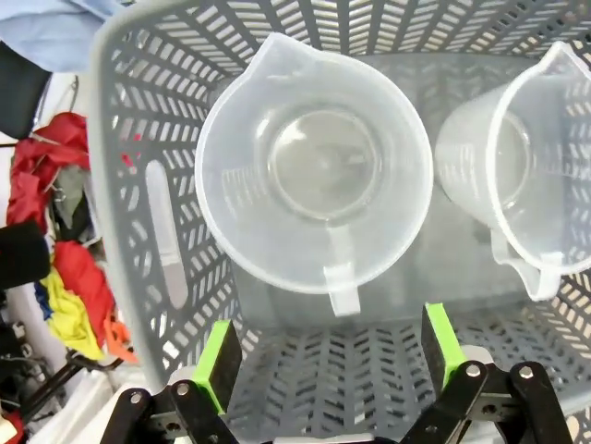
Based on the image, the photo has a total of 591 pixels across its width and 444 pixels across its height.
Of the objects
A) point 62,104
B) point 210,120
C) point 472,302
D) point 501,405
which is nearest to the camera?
point 501,405

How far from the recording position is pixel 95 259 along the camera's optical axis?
116.2 cm

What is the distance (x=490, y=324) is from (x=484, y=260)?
5.1 centimetres

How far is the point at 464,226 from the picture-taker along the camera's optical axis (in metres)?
0.232

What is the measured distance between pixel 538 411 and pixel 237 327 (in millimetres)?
226

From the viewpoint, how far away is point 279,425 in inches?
6.49

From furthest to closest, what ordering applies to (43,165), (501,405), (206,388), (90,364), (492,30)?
(90,364) → (43,165) → (492,30) → (206,388) → (501,405)

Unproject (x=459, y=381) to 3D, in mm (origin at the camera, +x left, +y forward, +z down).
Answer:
(-47, 84, 45)

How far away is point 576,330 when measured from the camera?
0.591ft

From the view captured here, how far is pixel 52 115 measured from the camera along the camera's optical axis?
47.39 inches

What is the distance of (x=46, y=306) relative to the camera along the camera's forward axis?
1113 millimetres

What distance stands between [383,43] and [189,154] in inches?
5.76

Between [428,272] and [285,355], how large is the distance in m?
0.124

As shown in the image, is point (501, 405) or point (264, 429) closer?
point (501, 405)

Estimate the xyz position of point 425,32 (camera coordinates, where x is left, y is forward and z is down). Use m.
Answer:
(-0.077, 0.170, -0.118)

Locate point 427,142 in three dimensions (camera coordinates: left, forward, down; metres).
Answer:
(-0.049, 0.120, -0.032)

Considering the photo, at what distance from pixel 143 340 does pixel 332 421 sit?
0.358ft

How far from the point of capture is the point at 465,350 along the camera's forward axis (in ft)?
0.335

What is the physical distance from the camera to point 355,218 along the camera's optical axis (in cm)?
23.2

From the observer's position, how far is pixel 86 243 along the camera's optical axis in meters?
1.146

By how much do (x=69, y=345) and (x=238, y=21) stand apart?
4.886ft

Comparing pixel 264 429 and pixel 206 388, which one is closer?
pixel 206 388

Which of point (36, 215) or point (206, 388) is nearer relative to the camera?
point (206, 388)
